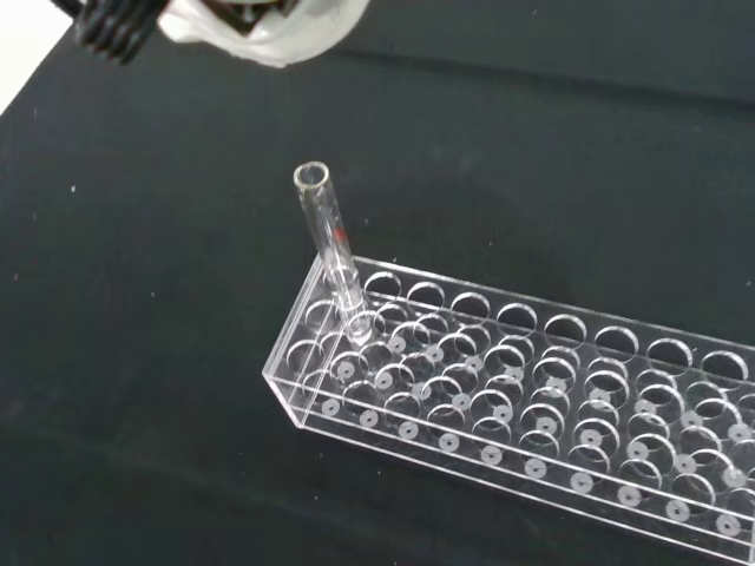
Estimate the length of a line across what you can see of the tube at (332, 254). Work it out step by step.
Physical span: about 1.5 cm
Opposite edges: (321, 258), (349, 250)
Span in pixels = sqrt((349 - 321)^2 + (258 - 250)^2) = 29 px
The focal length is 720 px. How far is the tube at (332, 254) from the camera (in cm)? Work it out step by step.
Distance from the camera = focal length * physical span / span in pixels = 720 * 1.5 / 29 = 37.2 cm
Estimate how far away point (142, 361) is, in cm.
45.4
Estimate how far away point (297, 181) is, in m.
0.315
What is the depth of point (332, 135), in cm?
53.9
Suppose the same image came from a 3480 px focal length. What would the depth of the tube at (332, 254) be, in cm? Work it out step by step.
Distance from the camera = focal length * physical span / span in pixels = 3480 * 1.5 / 29 = 180.0 cm
